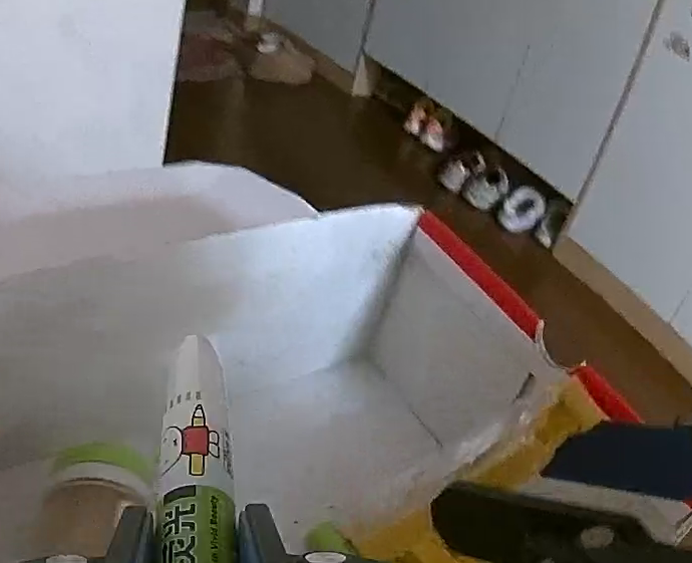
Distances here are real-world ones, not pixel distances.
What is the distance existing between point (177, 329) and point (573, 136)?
1864 millimetres

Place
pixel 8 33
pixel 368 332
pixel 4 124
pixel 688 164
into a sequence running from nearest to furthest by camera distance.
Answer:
1. pixel 368 332
2. pixel 8 33
3. pixel 4 124
4. pixel 688 164

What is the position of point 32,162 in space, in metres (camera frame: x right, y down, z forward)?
(-0.525, -0.212, 1.190)

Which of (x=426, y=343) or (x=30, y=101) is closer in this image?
(x=426, y=343)

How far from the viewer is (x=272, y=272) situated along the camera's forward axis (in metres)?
0.35

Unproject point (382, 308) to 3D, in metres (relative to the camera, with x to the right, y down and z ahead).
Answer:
(0.021, 0.015, 0.421)

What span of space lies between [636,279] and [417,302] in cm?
171.1

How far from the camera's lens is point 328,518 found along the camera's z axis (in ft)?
1.13

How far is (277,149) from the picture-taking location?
2248mm

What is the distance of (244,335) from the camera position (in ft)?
1.19

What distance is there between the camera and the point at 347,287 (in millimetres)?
390

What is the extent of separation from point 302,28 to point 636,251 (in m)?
1.55

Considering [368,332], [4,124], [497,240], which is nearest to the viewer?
[368,332]

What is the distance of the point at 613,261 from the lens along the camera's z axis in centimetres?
198.1

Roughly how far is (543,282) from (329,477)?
1.76 metres

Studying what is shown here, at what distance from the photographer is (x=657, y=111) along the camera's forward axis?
5.824ft

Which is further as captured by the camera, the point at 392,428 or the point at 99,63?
the point at 99,63

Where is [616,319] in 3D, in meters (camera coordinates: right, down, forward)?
(0.752, 0.092, 1.982)

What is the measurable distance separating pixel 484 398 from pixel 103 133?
1.06m

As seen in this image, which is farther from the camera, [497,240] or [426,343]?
[497,240]

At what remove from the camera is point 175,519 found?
0.461ft

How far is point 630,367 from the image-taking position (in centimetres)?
183.6

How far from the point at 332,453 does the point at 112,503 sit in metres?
0.14
